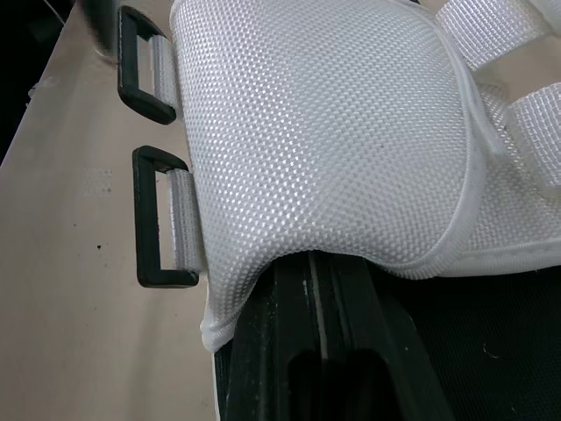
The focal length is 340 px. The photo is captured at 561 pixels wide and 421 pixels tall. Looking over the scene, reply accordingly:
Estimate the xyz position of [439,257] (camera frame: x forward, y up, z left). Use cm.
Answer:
(7.0, -0.9, -3.2)

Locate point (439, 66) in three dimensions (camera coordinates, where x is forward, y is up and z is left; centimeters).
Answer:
(9.2, 3.9, -4.3)

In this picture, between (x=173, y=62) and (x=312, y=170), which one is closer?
(x=312, y=170)

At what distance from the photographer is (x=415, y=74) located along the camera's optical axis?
8.8 centimetres

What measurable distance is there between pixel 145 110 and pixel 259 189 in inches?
1.78

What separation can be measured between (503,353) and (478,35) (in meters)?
0.092

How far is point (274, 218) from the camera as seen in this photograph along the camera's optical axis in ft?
0.211

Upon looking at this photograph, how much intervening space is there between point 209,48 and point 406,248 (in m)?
0.068

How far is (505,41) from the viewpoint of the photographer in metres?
0.102

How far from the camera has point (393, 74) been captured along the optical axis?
0.280 ft

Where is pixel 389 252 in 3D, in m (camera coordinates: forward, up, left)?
(0.066, -0.008, -0.021)

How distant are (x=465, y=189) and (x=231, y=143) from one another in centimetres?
5.2

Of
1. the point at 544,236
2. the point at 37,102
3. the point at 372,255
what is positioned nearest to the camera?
the point at 372,255

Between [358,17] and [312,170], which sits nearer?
[312,170]

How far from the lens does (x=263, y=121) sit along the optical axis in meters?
0.074

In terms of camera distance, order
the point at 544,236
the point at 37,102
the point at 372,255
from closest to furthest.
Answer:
the point at 372,255, the point at 544,236, the point at 37,102

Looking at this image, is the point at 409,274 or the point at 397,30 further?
the point at 397,30

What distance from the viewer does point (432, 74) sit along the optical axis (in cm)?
9.0

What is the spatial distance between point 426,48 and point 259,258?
75mm

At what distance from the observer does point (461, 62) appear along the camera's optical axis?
0.098 metres

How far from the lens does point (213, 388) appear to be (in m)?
0.098

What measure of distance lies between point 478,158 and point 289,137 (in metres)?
0.046

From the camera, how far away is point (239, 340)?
0.061 meters
